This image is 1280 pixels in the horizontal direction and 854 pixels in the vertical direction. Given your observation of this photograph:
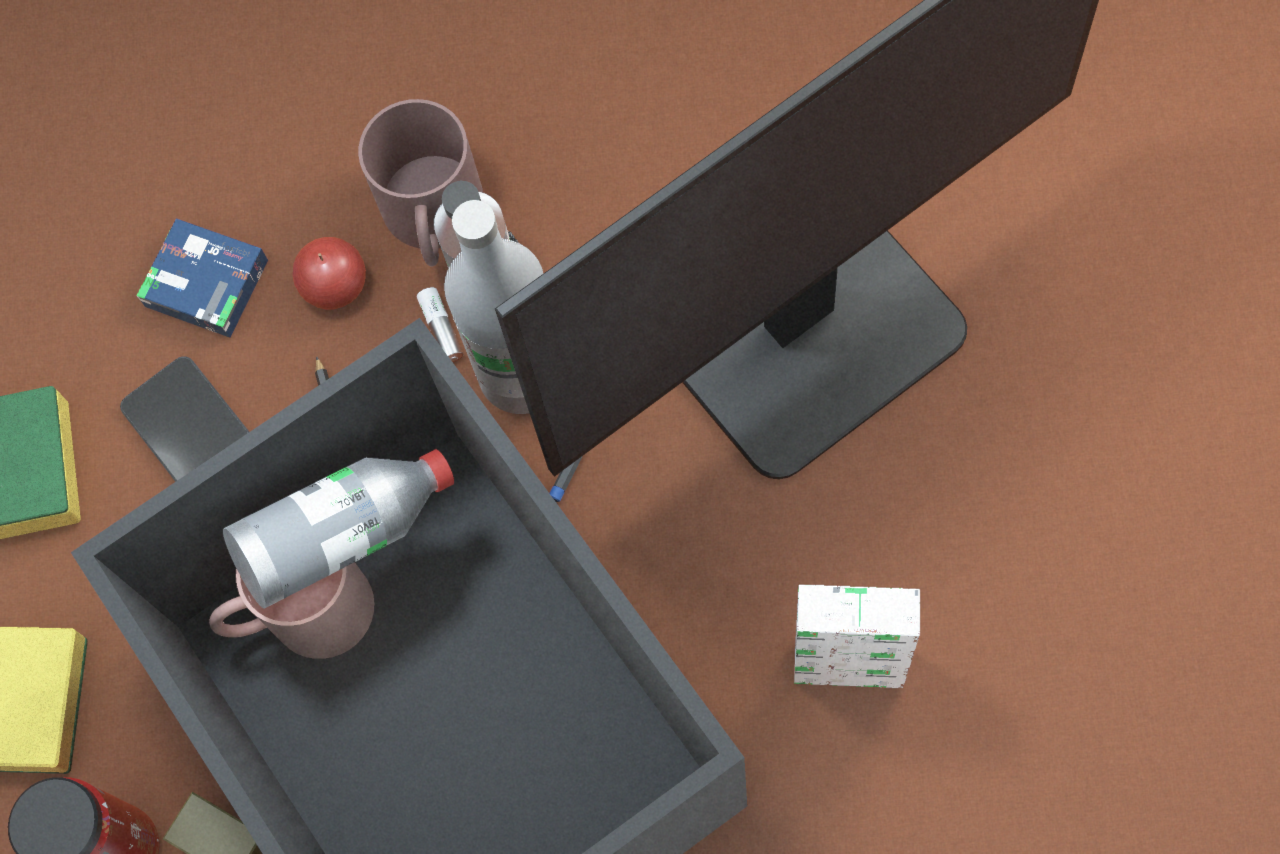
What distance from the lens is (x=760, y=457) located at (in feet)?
5.371

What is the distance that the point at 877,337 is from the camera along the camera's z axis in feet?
5.464

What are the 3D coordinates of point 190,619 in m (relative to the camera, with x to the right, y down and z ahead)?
(-0.366, 0.157, 1.628)

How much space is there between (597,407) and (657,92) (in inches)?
16.57

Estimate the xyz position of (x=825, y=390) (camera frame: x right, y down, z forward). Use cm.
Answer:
(15.3, -3.0, 165.3)

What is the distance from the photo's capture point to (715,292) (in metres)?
1.424

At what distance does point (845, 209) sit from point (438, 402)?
1.185 ft

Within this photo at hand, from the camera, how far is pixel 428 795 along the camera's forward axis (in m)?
1.569

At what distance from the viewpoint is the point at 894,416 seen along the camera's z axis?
1652 mm

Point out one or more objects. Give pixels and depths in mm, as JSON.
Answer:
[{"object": "block", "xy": [209, 830], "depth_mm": 1516}, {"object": "monitor", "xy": [791, 245], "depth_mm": 1449}]

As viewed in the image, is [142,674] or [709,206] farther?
[142,674]

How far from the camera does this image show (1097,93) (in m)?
1.738

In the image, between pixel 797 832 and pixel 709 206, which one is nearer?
pixel 709 206

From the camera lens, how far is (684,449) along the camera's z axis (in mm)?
1654

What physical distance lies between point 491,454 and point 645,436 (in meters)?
0.206

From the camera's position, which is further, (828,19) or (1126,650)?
(828,19)

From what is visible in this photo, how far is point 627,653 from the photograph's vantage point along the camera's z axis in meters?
1.509

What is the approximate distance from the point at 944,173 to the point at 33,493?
0.778 meters
